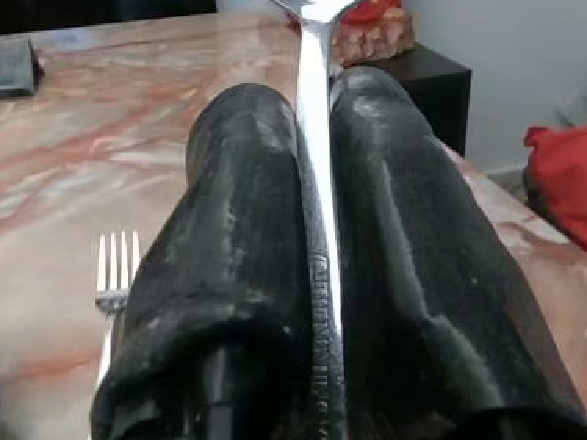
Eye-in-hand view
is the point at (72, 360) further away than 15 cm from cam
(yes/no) Yes.
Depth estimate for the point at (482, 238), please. 6.8 cm.
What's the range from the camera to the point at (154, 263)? 7.2 cm.
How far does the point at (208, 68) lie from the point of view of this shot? 70.3 cm.
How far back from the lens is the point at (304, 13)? 11.3 cm.
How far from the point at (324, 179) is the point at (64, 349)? 25.3 cm.
